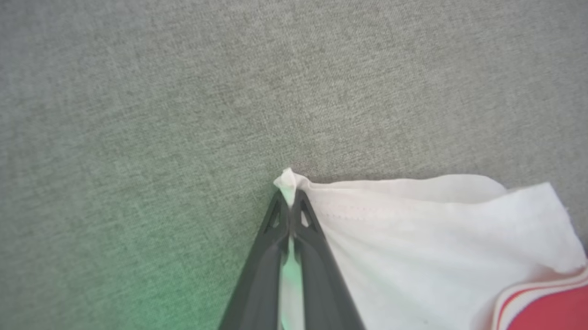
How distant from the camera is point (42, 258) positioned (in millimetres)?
89

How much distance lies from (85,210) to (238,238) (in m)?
0.063

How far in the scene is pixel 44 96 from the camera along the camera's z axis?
8.6 centimetres

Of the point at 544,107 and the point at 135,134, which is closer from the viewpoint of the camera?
the point at 135,134

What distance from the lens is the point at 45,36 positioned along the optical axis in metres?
0.085

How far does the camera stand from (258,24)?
0.097 meters

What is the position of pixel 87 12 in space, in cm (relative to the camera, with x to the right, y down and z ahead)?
(-8.4, -6.2, 8.7)

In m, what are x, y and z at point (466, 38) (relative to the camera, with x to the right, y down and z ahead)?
(0.089, -0.066, 0.113)

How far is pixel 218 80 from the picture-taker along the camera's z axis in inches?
3.75

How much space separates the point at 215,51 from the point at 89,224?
0.088 m

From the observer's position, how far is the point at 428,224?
0.115m

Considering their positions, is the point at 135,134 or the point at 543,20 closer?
the point at 135,134

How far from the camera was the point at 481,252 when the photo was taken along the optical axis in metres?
0.118

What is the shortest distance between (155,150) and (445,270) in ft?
0.495

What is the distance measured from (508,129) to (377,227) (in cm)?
9.1

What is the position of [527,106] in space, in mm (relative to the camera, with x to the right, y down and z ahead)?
(130, -32, 121)

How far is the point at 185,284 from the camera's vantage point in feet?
0.325

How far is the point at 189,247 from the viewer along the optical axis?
9.8 centimetres

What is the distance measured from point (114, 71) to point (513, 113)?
0.194 m

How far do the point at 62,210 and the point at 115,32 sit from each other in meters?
0.075
